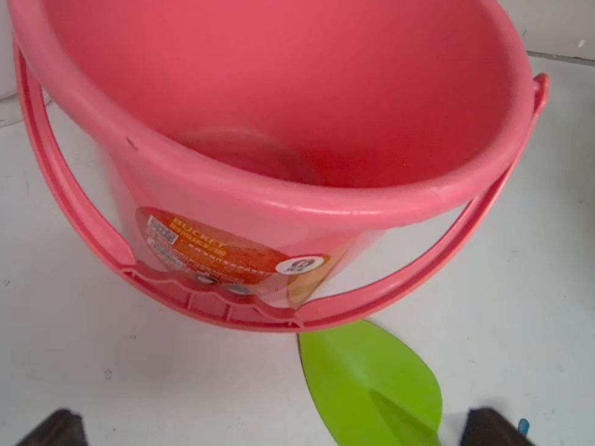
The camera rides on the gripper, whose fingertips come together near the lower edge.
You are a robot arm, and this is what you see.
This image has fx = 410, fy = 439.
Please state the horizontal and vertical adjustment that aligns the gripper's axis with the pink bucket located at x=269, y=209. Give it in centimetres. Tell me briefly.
0.2 centimetres to the left and 3.5 centimetres up.

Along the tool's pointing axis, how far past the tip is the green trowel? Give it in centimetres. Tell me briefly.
Still 11.6 centimetres.

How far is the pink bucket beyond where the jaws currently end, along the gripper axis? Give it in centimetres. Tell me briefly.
3.4 centimetres forward.

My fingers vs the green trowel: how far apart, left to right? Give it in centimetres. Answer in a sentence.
It comes to 6.4 centimetres to the right.

